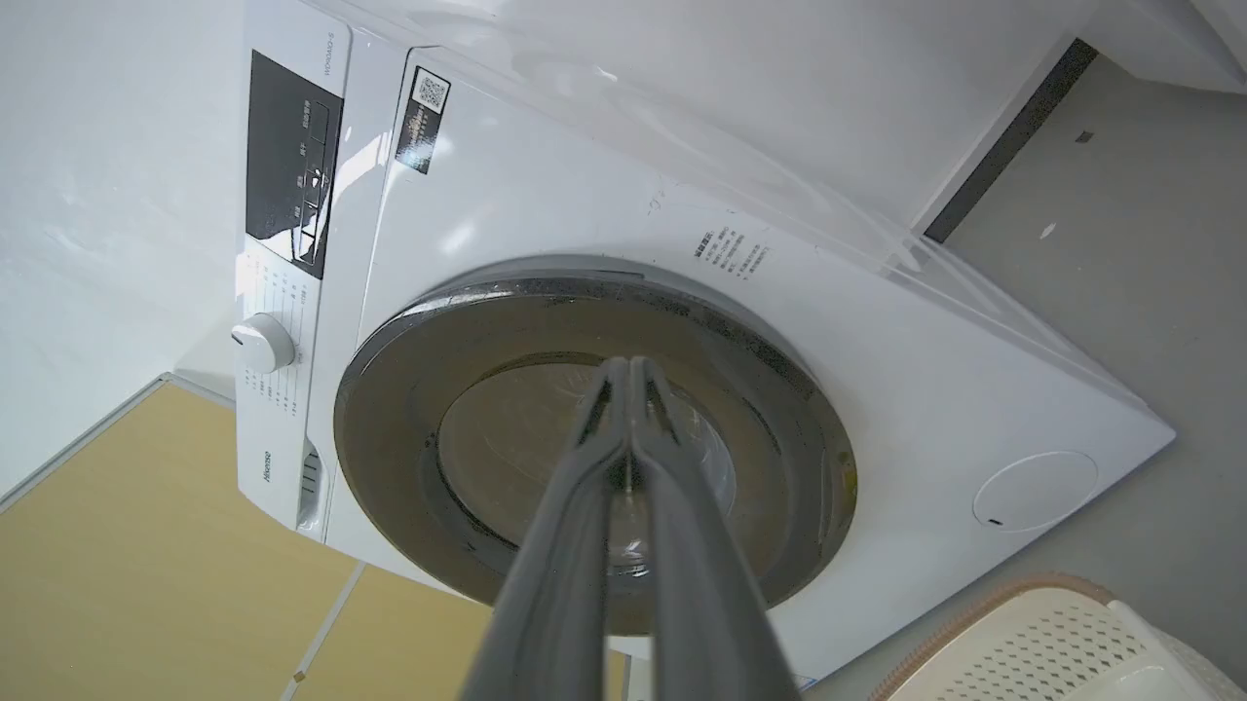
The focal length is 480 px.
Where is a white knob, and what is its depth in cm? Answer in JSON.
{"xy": [262, 344], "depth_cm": 42.8}
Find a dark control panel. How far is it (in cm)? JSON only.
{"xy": [292, 160], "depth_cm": 35.5}
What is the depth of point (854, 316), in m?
0.36
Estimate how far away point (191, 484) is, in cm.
103.1
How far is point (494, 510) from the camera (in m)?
0.55
